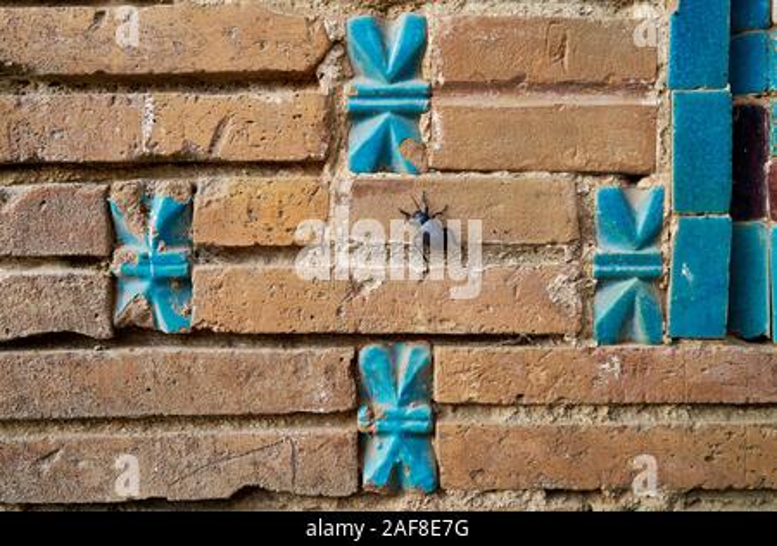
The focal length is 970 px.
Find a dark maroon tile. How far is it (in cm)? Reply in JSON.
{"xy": [750, 163], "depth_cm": 61.2}
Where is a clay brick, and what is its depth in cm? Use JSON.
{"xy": [384, 301], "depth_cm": 60.6}
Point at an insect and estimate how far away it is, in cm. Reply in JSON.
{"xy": [429, 227], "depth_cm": 60.1}
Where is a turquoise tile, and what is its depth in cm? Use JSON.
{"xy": [627, 266], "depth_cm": 60.4}
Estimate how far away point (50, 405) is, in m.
0.61
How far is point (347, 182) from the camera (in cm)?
60.7
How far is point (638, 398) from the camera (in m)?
0.61
